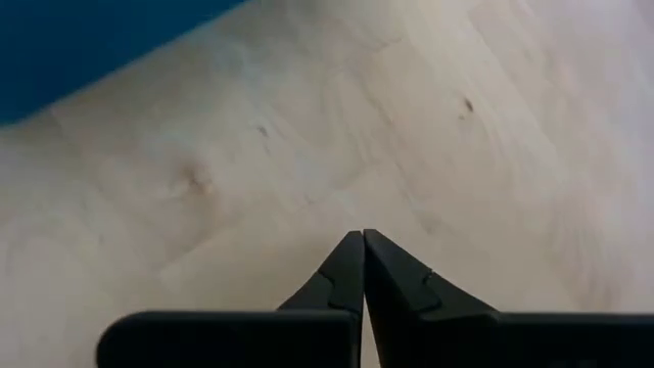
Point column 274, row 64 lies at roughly 14.1 cm from the camera.
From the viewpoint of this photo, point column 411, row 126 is 16.2 cm away.
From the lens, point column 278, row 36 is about 14.7 cm away.
